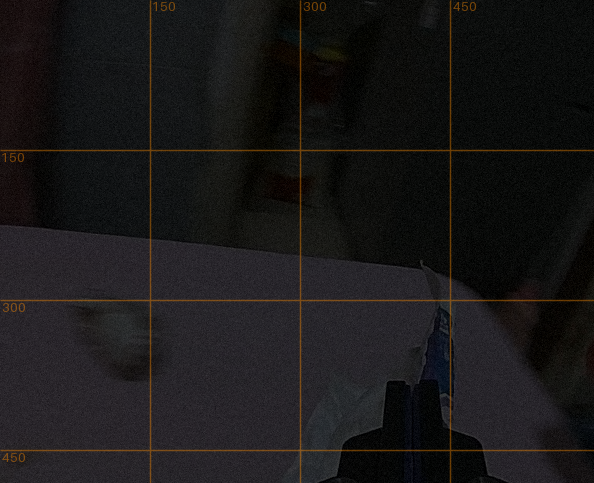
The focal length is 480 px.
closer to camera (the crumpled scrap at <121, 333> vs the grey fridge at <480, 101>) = crumpled scrap
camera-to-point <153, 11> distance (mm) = 514
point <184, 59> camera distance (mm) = 546
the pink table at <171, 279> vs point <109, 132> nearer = pink table at <171, 279>
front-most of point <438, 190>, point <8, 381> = point <8, 381>
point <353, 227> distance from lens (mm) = 1330
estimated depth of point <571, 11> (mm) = 829
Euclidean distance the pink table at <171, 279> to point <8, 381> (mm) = 133
